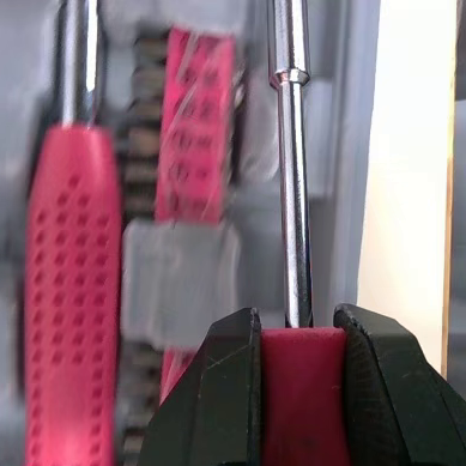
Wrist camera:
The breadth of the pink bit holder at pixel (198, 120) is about 0.7 inches.
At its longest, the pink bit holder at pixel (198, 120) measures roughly 1.8 inches.
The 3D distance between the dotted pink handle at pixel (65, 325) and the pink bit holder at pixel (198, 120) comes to 2.4 inches.
